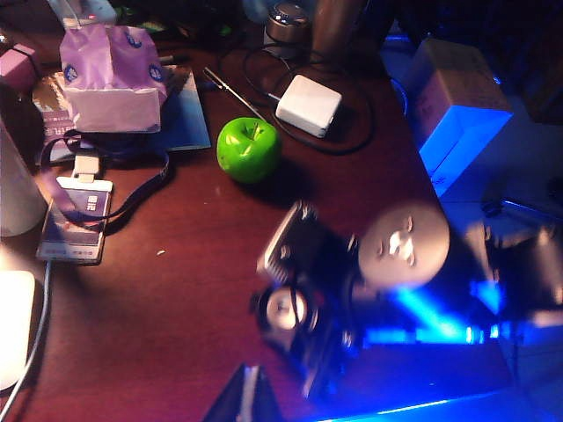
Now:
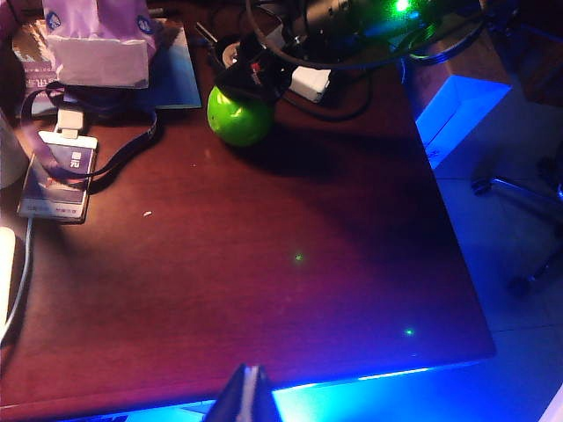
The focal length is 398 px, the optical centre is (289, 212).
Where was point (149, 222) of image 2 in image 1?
[163, 261]
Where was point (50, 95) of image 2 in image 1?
[67, 142]
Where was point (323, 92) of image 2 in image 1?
[327, 128]
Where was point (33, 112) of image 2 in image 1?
[52, 159]
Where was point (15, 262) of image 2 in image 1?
[34, 305]
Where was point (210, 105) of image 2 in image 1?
[220, 146]
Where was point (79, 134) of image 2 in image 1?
[95, 178]
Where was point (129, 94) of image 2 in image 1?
[142, 138]
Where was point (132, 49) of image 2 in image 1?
[145, 97]
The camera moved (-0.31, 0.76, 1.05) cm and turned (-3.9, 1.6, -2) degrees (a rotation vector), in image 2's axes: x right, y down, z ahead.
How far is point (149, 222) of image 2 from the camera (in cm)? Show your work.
Match in image 1: (163, 261)
Lens distortion: small
With the camera's turn undone = (163, 261) rotated by (3.9, -1.6, 2) degrees = (150, 229)
Disparity in y = 229 - 222 = 7 px, too small to triangulate
Depth by eye ~ 43.1 cm
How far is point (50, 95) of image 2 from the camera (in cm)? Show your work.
Match in image 1: (67, 142)
Lens distortion: small
With the camera's turn undone = (67, 142) rotated by (3.9, -1.6, 2) degrees = (52, 104)
Disparity in y = 104 - 95 = 9 px, too small to triangulate
Depth by eye ~ 45.7 cm
